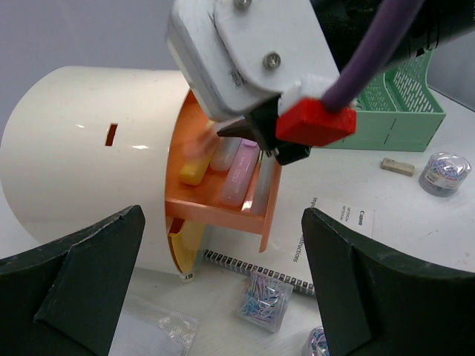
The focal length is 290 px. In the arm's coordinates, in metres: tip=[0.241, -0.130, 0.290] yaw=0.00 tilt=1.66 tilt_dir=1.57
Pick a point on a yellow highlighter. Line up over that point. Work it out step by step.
Yellow highlighter: pixel (194, 170)
Spot straight below the gripper: (232, 354)
Offset right in the image ≈ -0.035 m
Offset up in the image ≈ 0.114 m
Image right, in the arm's axes = (cos(yaw), sin(yaw)) = (cos(0.00), sin(0.00)) = (1.000, 0.000)
Image up, in the arm's axes = (-sin(yaw), cos(yaw)) = (0.000, 1.000)
Move = offset right × image right + offset up × image up = -0.035 × (1.000, 0.000) + 0.114 × (0.000, 1.000) = (-0.035, 0.114) m
New position = tip + move = (0.241, -0.130) + (-0.035, 0.114) = (0.206, -0.016) m
Length of the move = √((-0.035)² + 0.114²) = 0.119 m
Lined up to begin with (within 0.02 m)? 0.119 ≥ 0.02, so no
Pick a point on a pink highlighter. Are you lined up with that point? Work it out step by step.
Pink highlighter: pixel (236, 185)
Spot straight below the gripper: (232, 354)
Offset right in the image ≈ 0.006 m
Offset up in the image ≈ 0.097 m
Image right, in the arm's axes = (cos(yaw), sin(yaw)) = (cos(0.00), sin(0.00)) = (1.000, 0.000)
Image up, in the arm's axes = (-sin(yaw), cos(yaw)) = (0.000, 1.000)
Move = offset right × image right + offset up × image up = 0.006 × (1.000, 0.000) + 0.097 × (0.000, 1.000) = (0.006, 0.097) m
New position = tip + move = (0.241, -0.130) + (0.006, 0.097) = (0.247, -0.033) m
Length of the move = √(0.006² + 0.097²) = 0.097 m
Lined up (within 0.02 m)? 0.097 ≥ 0.02, so no
